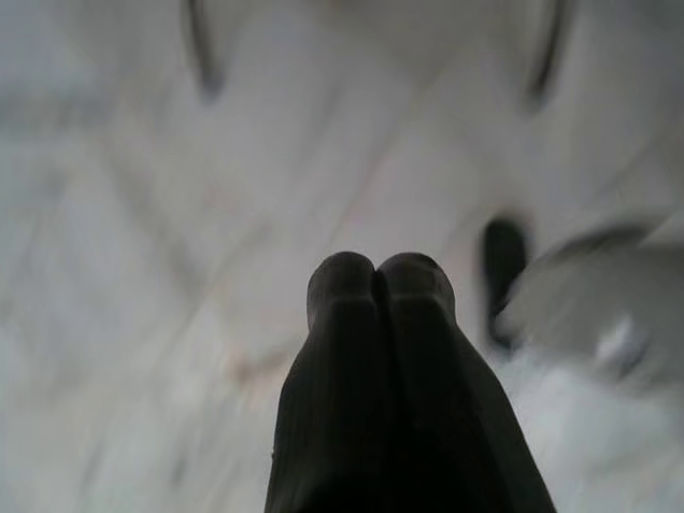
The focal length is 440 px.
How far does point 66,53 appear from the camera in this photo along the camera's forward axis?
2.704ft

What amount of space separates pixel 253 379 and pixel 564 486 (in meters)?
0.46

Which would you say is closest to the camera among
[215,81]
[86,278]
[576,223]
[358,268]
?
[358,268]

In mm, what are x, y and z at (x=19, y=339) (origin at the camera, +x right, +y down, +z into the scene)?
(-590, 152, 803)

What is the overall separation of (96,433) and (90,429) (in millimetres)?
13

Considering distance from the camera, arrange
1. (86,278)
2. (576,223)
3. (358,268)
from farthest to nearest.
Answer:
1. (86,278)
2. (576,223)
3. (358,268)

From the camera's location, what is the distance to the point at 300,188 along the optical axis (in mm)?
629

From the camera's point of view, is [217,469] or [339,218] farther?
[217,469]

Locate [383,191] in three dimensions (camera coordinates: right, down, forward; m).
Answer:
(0.058, -0.089, 0.608)

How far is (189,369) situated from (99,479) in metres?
0.30

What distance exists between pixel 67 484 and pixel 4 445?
0.476 ft

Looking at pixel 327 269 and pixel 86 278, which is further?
pixel 86 278

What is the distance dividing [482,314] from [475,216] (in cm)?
13.3

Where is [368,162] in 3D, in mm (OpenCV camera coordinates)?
(37, -130, 610)

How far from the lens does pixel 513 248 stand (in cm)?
57.9

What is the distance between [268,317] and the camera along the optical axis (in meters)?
0.65

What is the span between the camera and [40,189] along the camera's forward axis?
80.3cm

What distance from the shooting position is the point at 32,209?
80.4cm

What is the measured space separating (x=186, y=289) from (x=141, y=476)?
1.130 feet

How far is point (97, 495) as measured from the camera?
0.78m

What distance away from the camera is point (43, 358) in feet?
2.60

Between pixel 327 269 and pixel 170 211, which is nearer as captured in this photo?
pixel 327 269

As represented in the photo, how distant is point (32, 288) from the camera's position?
796mm
